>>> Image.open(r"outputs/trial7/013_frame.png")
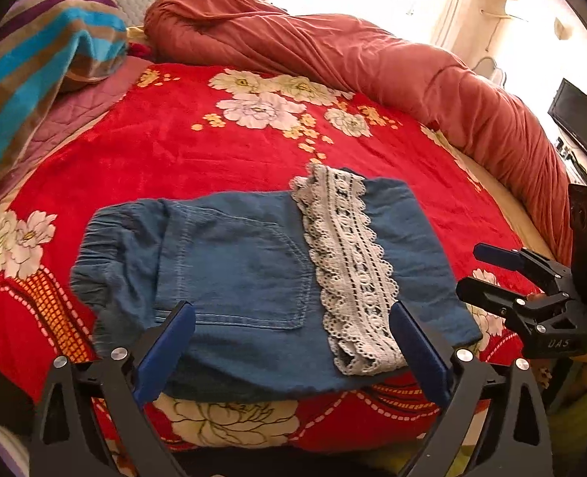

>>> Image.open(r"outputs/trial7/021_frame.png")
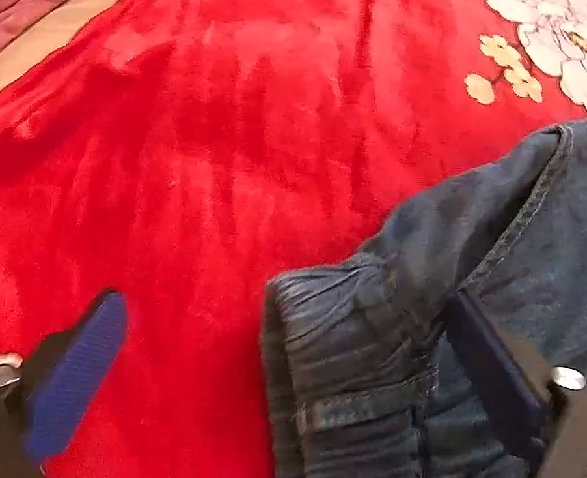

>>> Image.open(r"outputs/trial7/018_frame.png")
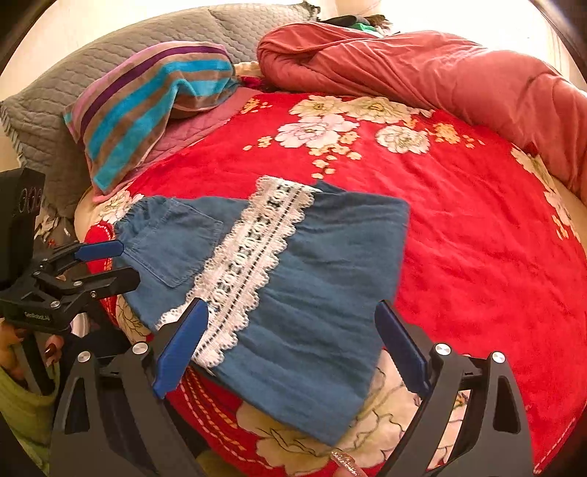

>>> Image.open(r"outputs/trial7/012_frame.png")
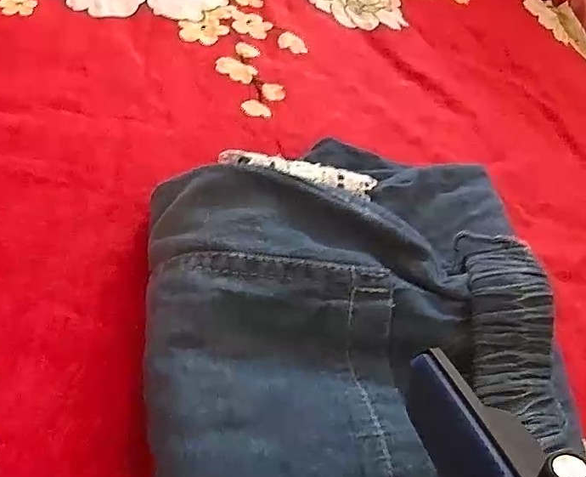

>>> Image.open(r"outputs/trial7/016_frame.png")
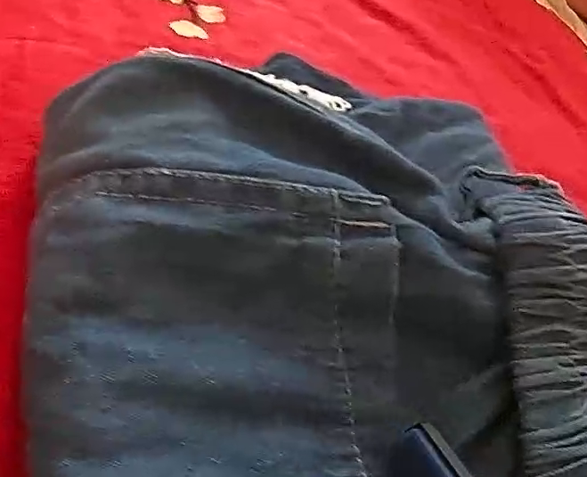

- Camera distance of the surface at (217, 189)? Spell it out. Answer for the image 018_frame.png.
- thirty-four centimetres
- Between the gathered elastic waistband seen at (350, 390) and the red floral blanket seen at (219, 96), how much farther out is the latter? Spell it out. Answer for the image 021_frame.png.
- five centimetres
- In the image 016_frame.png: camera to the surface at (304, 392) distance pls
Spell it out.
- eleven centimetres
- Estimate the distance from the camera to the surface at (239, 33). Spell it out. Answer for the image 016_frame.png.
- twenty-three centimetres
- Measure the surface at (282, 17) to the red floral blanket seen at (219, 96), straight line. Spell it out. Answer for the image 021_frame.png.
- seven centimetres
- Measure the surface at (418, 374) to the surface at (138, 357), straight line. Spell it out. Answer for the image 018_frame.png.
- ten centimetres
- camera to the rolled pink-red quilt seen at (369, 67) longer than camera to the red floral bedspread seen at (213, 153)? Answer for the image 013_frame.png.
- yes
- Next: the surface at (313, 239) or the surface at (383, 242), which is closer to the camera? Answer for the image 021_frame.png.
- the surface at (383, 242)
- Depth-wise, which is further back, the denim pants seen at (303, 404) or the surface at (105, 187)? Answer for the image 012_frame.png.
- the surface at (105, 187)
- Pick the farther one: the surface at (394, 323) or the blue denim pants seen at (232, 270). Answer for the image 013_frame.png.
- the blue denim pants seen at (232, 270)
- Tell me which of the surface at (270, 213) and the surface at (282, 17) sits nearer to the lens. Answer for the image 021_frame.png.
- the surface at (270, 213)
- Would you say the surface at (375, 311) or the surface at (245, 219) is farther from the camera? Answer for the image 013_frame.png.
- the surface at (245, 219)
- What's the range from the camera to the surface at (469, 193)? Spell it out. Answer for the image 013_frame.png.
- forty-one centimetres
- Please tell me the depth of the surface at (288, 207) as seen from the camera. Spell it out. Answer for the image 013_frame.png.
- twenty-four centimetres
